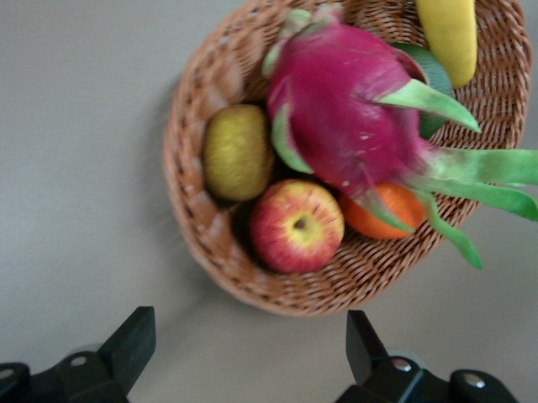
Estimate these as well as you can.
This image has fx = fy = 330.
Q1. Should someone behind the camera, looking the same way, grab the yellow banana with their right or left hand if they want to reach across their body?
A1. Left.

Q2. To correct an aim that landed on the magenta dragon fruit seen at (348, 96) when the yellow banana was the target, which way in the image should it move, left or right?
A2. Right.

Q3. If you pan a magnifier downward starting at the photo's top edge, which of the yellow banana or the magenta dragon fruit seen at (348, 96) does it pass over first?
A3. The yellow banana.

